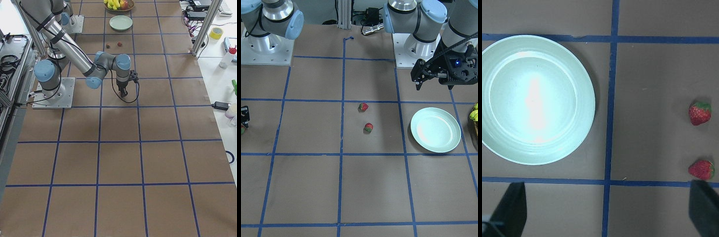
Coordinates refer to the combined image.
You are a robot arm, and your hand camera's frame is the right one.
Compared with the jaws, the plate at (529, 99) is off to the left.
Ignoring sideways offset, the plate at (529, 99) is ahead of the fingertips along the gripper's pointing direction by 27.4 centimetres.
